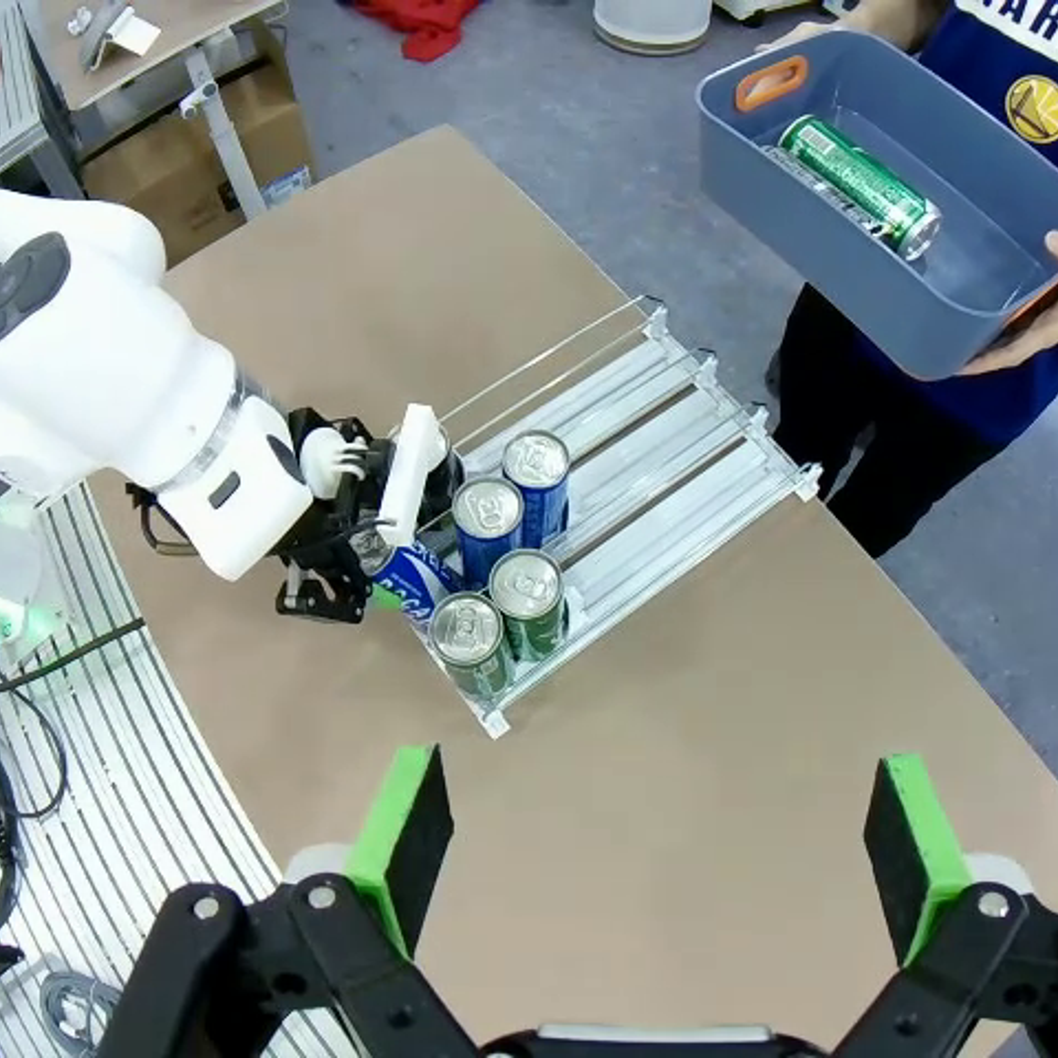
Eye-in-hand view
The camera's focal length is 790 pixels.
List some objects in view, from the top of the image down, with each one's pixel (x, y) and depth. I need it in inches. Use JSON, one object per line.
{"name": "cardboard box", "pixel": [170, 170], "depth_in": 60.5}
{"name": "blue soda can", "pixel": [536, 461], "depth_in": 23.0}
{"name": "white metal rack", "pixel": [668, 466], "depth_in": 29.2}
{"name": "blue soda can", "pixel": [488, 516], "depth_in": 22.1}
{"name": "blue soda can", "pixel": [413, 571], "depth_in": 22.3}

